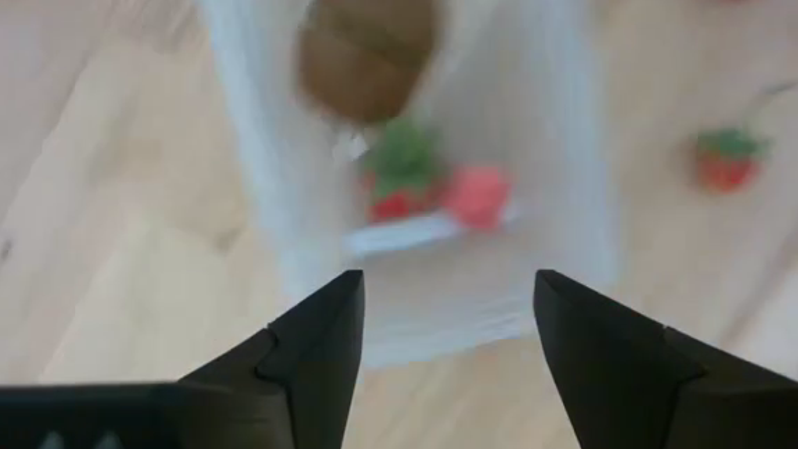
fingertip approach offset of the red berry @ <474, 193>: 83 mm
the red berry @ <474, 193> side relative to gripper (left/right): Right
